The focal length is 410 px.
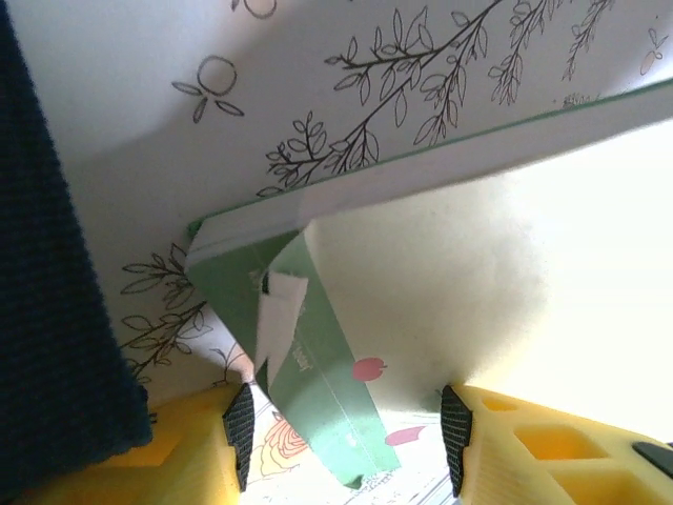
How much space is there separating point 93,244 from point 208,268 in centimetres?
1.7

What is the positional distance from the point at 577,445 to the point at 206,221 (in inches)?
2.84

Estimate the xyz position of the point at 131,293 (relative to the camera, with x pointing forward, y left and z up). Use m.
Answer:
(0.068, 0.035, -0.007)

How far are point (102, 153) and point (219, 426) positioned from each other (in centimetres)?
4.9

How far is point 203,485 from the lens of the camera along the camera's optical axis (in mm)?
64

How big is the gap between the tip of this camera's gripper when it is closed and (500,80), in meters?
0.09

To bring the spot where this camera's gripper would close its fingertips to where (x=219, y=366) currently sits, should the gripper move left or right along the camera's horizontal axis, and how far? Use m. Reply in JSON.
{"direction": "left", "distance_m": 0.028}

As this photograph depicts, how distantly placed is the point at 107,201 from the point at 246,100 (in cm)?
2.6

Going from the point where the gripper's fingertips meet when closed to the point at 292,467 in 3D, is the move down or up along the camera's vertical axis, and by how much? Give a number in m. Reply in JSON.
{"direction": "down", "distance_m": 0.030}

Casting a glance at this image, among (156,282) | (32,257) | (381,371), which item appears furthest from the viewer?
(381,371)

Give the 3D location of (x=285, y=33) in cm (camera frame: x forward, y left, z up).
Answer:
(6.4, 0.9, 3.5)

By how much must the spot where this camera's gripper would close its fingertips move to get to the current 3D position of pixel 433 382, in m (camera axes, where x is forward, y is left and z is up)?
(0.002, -0.020, 0.004)

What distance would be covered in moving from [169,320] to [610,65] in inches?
5.86

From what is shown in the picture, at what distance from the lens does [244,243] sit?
6.3 centimetres

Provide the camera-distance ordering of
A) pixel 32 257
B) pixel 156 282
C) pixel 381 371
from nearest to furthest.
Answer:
pixel 32 257, pixel 156 282, pixel 381 371

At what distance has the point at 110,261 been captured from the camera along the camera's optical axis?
64mm

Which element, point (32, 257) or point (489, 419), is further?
point (489, 419)

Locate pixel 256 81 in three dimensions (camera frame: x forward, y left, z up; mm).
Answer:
(65, 13, 27)

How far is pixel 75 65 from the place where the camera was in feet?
0.17

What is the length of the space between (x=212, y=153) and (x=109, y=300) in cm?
2.9

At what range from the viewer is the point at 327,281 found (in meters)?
0.07

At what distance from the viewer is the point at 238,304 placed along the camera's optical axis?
70mm

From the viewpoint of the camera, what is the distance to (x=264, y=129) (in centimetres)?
6.9

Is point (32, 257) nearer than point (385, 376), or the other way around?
point (32, 257)

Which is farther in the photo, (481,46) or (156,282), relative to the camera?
(481,46)

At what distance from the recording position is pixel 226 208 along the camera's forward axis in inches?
2.81

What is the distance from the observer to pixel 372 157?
0.284ft
